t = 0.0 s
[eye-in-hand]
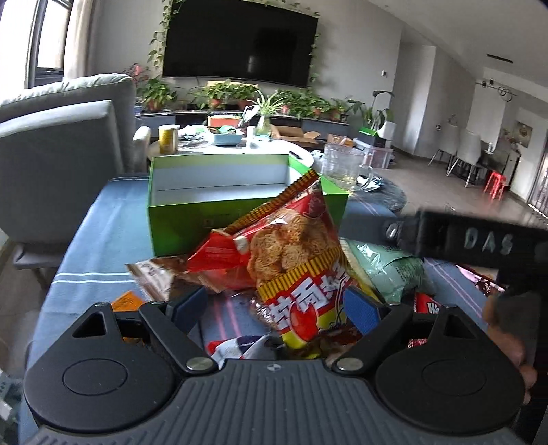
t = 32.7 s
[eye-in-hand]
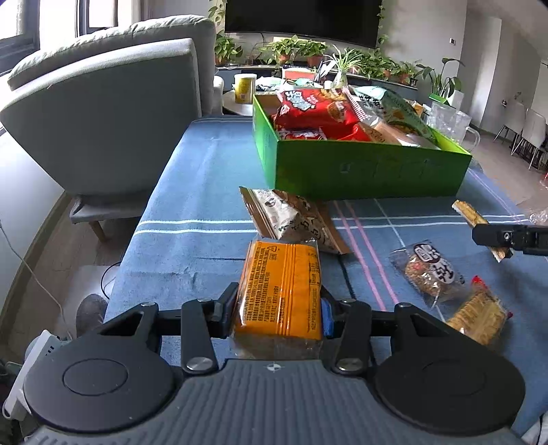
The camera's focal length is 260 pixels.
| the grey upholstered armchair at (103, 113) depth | 0.444 metres |
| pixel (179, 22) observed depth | 0.412 metres |
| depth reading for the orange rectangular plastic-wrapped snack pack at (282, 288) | 0.126 metres |
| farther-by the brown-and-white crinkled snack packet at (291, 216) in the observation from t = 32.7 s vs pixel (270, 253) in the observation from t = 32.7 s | 0.041 metres |
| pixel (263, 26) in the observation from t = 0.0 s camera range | 2.053 metres |
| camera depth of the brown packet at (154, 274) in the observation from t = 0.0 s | 0.228 metres |
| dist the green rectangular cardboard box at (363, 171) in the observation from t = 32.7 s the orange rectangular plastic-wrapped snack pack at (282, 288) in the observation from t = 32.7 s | 0.182 metres |
